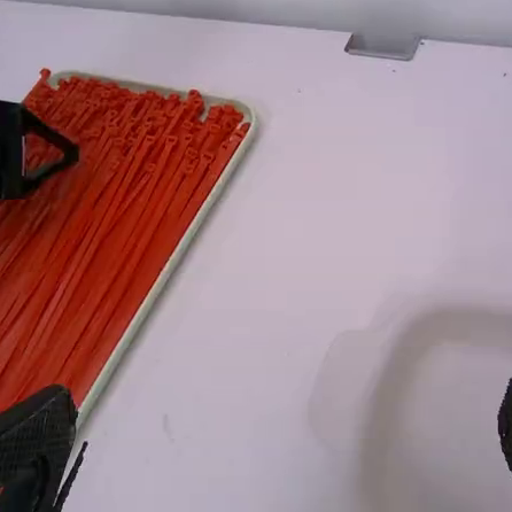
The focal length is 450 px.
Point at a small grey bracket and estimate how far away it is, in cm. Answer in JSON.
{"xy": [362, 44], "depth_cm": 42.4}
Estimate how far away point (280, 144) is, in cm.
37.5
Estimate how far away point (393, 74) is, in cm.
39.2
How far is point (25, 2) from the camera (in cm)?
59.4
